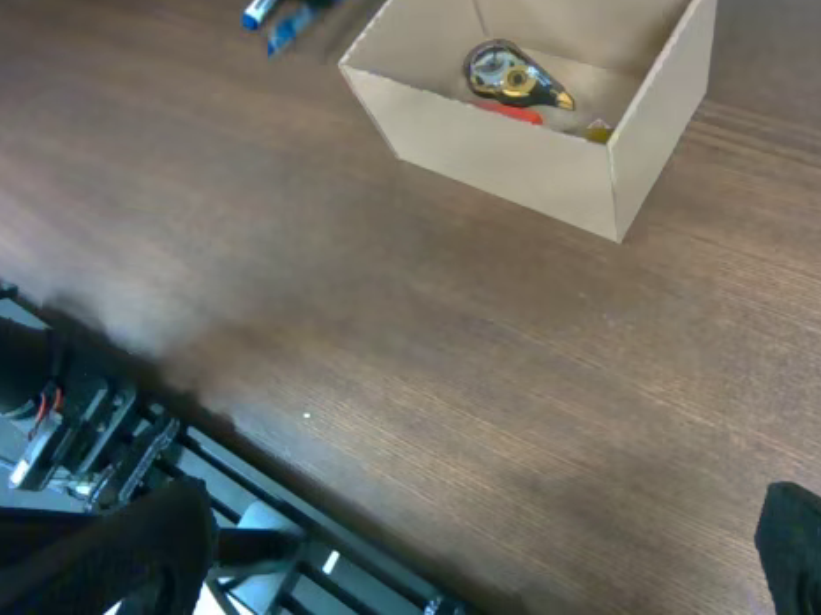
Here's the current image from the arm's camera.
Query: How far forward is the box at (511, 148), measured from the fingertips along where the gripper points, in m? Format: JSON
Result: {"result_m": 0.271}
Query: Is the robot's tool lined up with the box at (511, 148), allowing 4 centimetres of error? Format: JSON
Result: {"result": true}
